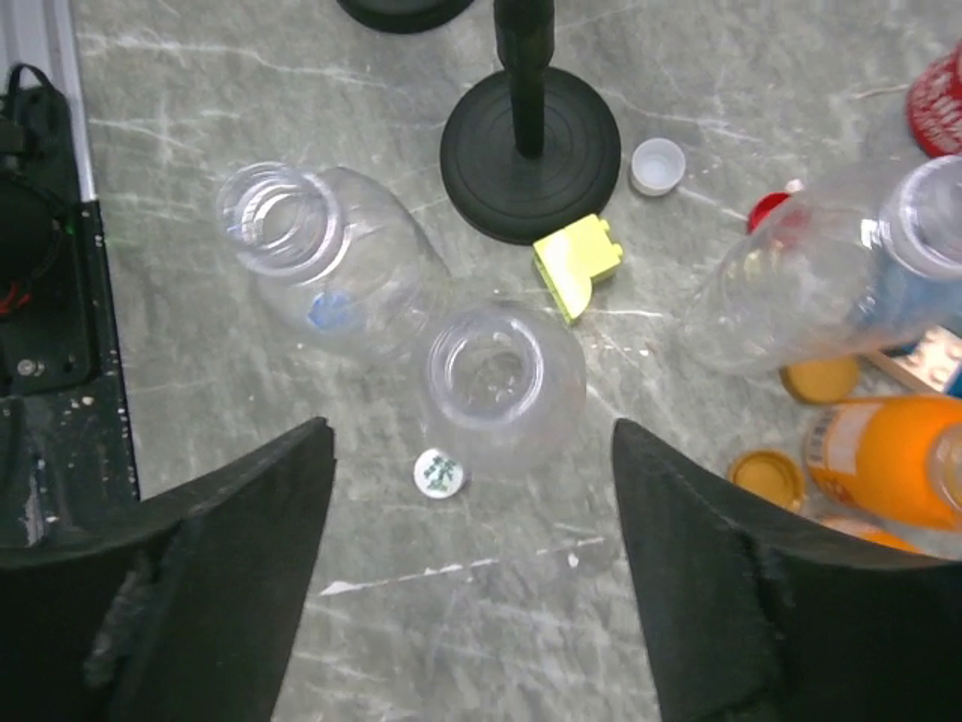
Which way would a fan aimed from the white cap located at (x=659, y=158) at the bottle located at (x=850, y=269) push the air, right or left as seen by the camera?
right
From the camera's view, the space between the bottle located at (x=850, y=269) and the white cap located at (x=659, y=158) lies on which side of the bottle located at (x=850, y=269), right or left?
left
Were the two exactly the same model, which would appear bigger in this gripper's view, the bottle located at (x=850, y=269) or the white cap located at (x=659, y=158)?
the bottle
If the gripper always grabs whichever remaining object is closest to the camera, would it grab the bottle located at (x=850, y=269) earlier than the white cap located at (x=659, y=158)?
yes
